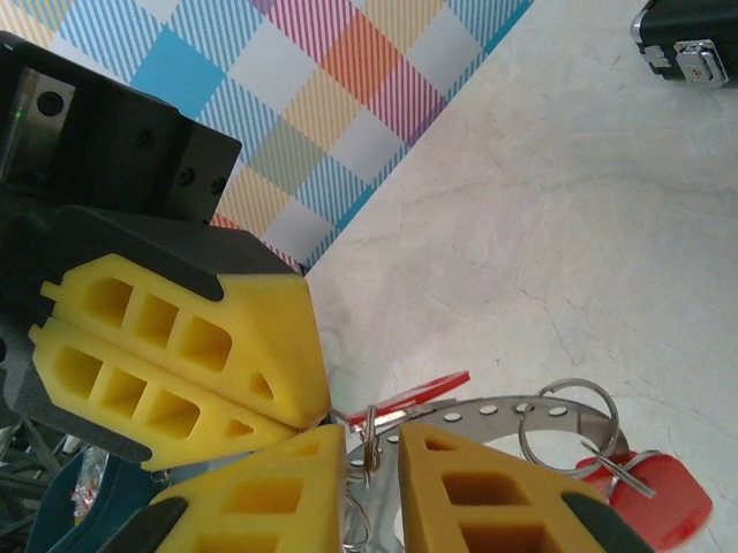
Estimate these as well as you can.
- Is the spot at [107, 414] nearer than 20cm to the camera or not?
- Yes.
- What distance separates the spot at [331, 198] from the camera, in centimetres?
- 72.3cm.
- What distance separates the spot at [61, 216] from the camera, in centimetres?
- 9.7cm.
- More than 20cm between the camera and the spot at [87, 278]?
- No.
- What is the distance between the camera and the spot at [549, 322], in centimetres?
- 34.4cm.
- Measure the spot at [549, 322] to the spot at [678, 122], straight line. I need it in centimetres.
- 18.2cm.
